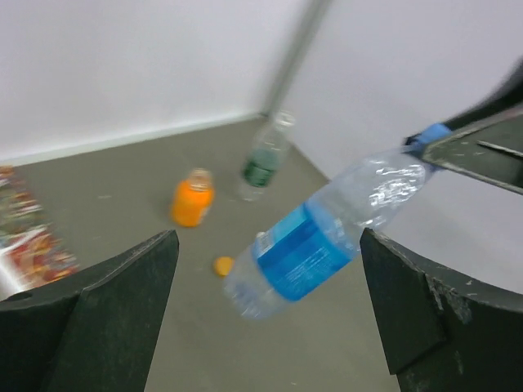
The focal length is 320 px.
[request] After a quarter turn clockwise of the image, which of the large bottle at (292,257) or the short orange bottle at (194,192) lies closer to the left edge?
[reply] The large bottle.
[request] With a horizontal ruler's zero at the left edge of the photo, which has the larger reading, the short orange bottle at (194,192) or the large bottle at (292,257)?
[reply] The large bottle.
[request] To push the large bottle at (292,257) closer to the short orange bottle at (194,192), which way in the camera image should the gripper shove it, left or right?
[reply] Left.
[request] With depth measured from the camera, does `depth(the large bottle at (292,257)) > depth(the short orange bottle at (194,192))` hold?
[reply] No.
